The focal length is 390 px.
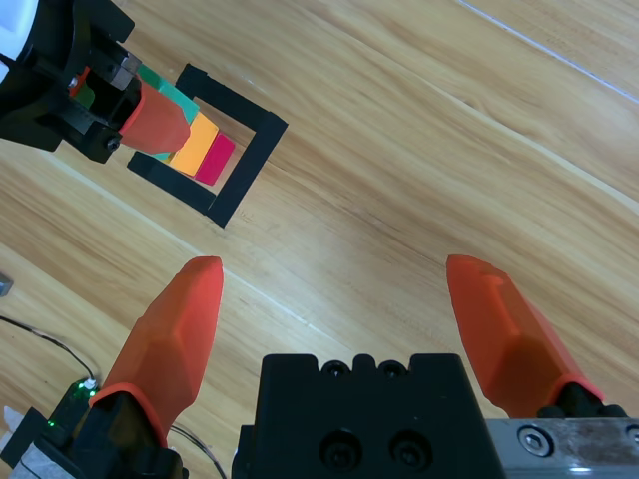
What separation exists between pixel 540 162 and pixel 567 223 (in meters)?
0.052

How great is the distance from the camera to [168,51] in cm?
33.1

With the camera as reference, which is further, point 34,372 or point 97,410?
point 34,372

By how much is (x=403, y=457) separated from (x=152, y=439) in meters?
0.057

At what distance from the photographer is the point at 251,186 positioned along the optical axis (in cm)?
32.6

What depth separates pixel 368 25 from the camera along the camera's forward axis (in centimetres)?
31.6

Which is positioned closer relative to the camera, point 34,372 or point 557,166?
point 557,166

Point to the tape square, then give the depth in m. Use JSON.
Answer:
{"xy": [256, 156], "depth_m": 0.326}

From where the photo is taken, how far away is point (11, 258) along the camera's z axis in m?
0.346

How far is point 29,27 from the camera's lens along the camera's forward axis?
126 millimetres

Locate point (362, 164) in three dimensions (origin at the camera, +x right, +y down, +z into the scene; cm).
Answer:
(3.5, -6.8, 31.8)

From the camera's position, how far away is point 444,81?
312mm

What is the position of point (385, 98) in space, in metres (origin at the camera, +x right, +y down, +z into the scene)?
(0.054, -0.121, 0.316)

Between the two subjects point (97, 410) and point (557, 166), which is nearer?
point (97, 410)

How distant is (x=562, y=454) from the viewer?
7.1cm

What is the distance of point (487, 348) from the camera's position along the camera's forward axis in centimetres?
11.4

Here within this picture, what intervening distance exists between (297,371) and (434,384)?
0.088 ft
